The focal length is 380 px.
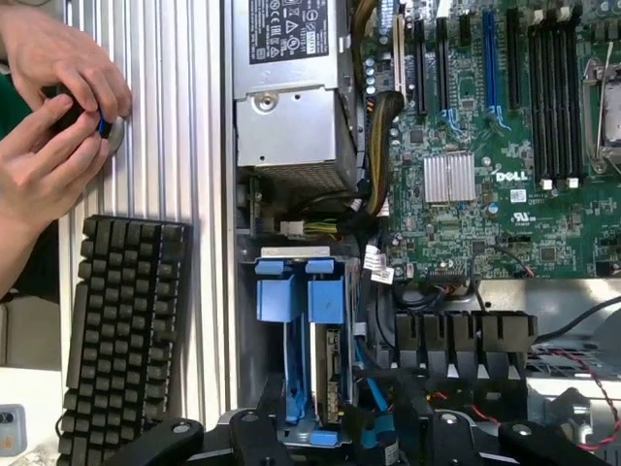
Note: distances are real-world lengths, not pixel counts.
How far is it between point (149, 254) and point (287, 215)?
0.564 feet

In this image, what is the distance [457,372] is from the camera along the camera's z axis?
270mm

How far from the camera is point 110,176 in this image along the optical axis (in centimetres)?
44.2

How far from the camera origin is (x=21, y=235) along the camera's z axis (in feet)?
1.45

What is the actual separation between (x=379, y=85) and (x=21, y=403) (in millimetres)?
681

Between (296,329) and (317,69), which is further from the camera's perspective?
(296,329)

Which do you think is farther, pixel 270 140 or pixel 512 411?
pixel 512 411

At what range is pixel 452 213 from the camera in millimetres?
346

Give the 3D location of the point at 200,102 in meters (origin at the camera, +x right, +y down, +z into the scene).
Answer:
(-0.123, -0.151, 0.425)

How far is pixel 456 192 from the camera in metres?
0.34

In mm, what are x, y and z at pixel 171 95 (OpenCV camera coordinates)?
(-158, -161, 432)

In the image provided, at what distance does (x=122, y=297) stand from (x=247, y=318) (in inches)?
8.30

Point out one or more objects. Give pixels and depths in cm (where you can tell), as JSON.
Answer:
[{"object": "disk", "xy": [331, 377], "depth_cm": 23.4}, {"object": "blue wire", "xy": [374, 393]}, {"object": "black keyboard", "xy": [122, 329], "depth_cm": 39.6}]

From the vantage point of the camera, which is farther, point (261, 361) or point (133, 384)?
point (133, 384)

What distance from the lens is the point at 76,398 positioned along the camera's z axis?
1.334ft

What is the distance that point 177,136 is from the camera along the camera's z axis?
0.43m

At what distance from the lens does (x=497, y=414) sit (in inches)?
10.27

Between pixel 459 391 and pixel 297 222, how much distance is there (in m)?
0.16
